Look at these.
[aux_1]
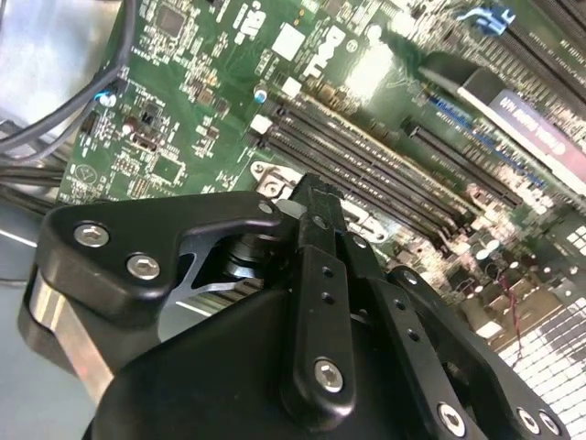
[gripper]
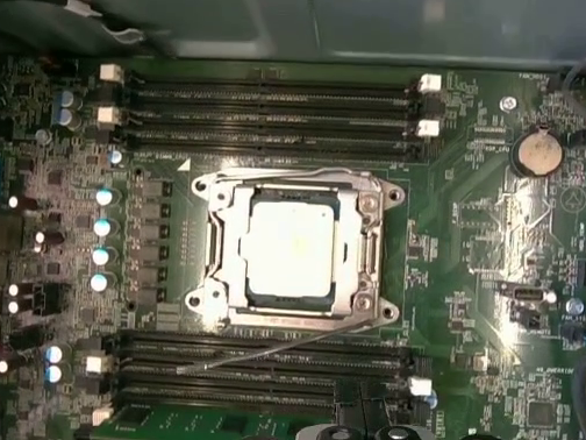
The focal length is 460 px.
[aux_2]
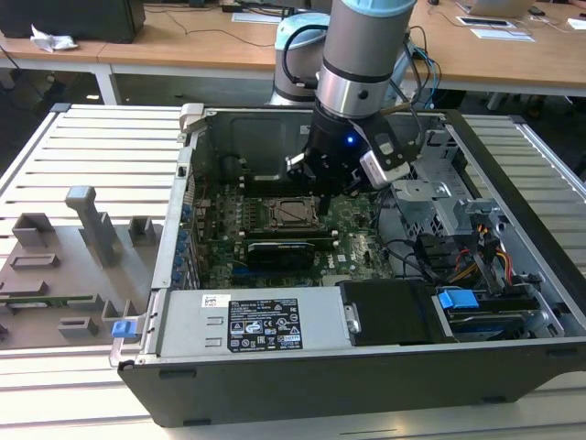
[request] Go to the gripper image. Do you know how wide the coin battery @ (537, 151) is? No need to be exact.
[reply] approx. 24 millimetres
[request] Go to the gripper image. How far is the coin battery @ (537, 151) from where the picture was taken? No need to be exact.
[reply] approx. 213 millimetres
